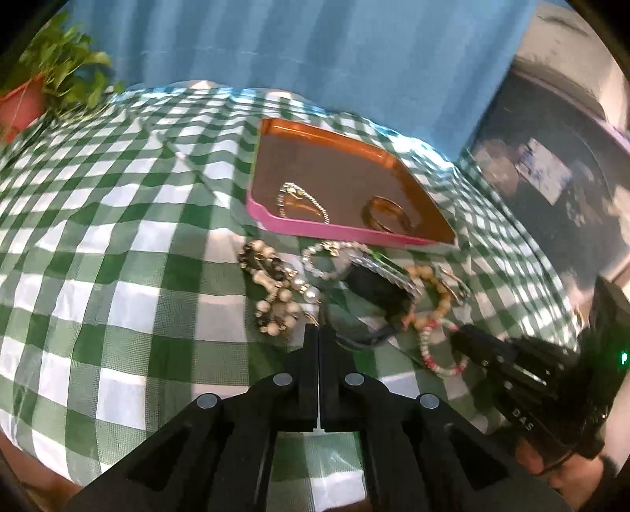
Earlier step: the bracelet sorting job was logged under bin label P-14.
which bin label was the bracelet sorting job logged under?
P-14

How far from the pink-rimmed tray at [299, 230] is the dark watch at [372, 286] (millimetres)?
80

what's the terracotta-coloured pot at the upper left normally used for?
holding a plant

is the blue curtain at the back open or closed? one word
closed

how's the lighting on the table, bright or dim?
fairly bright

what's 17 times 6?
102

How far apart, point to point, are the point at [392, 236] and the point at [343, 205] (millimetres)?
69

Let me know the depth of the pink-rimmed tray at [299, 230]. (Unit: millimetres)
200

